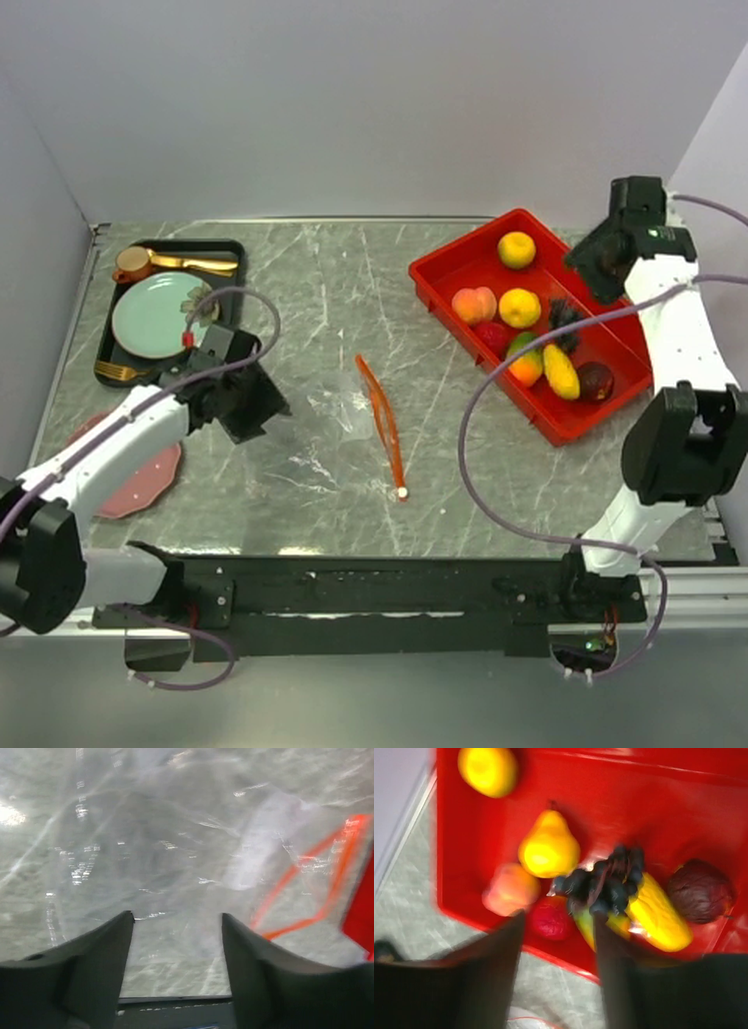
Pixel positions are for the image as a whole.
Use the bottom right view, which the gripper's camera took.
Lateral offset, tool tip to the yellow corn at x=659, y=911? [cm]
right 11.8 cm
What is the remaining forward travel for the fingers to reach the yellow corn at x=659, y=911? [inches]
2.9 in
